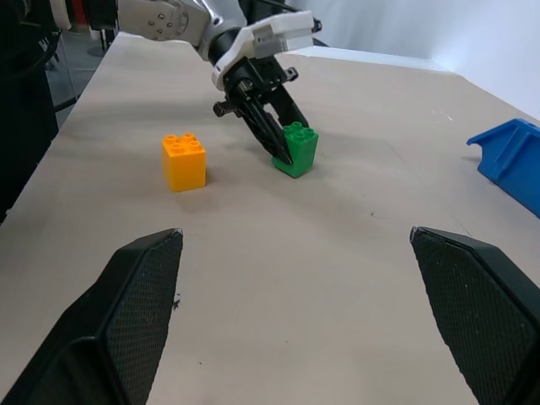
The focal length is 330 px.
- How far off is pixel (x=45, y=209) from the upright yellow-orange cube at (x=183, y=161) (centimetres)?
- About 11.2cm
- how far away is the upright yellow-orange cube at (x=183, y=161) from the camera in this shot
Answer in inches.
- About 11.1in
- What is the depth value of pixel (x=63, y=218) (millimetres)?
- About 249mm
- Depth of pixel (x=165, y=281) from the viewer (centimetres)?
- About 8.6cm
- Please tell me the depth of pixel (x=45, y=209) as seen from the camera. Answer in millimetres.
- About 253mm
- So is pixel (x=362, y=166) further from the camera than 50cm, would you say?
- No
